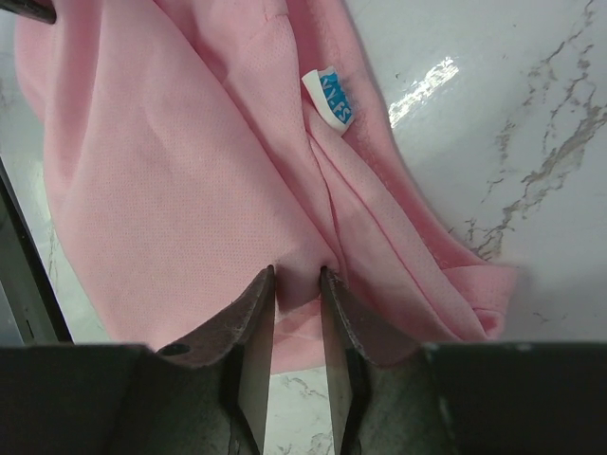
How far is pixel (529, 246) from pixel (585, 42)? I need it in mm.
58mm
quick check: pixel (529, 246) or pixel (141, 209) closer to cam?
pixel (529, 246)
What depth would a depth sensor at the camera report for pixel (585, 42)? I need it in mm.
97mm
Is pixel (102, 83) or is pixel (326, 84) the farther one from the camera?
pixel (102, 83)
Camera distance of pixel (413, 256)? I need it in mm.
126mm
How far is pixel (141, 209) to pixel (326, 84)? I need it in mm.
100mm
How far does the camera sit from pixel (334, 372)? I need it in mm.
109mm
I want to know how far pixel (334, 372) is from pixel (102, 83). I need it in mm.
157mm
